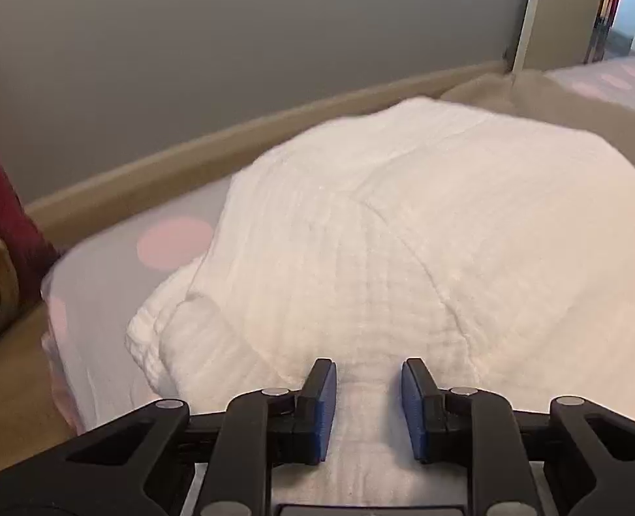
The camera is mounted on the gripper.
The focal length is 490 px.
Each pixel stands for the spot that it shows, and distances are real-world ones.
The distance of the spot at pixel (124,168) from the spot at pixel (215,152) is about 11.0 in.
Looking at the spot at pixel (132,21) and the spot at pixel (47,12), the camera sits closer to the spot at pixel (47,12).
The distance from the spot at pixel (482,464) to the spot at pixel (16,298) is 42.5 in.
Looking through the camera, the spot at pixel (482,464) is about 2.7 in away.
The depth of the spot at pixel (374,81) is 63.3 in.
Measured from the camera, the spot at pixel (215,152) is 55.6 in away.
